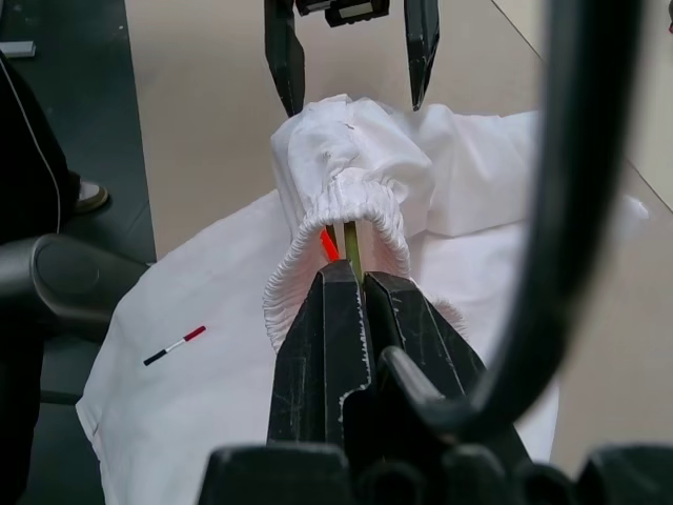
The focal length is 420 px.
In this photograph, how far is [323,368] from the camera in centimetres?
6.2

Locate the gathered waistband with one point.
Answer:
(339, 200)

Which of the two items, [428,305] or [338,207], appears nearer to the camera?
[428,305]

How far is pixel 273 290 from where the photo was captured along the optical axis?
129 millimetres

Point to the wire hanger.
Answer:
[351,240]

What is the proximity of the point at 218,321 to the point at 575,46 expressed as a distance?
0.228 meters

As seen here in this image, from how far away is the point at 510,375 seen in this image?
7.5cm

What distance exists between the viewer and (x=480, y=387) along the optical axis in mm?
66

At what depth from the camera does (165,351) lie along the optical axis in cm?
24.7

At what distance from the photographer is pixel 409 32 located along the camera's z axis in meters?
0.208

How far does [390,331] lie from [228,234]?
0.774 ft

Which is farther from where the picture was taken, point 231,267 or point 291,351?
point 231,267

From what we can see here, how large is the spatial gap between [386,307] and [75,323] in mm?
378

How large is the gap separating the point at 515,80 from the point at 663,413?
0.950ft

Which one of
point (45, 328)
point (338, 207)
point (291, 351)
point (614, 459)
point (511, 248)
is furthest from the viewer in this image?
point (45, 328)

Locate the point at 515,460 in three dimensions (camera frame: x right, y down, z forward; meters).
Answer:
(0.026, 0.029, 0.057)

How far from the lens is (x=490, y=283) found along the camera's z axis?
0.774ft

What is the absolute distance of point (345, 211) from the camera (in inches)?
4.37

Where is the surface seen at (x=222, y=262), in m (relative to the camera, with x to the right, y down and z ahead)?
(-0.072, 0.007, 0.278)
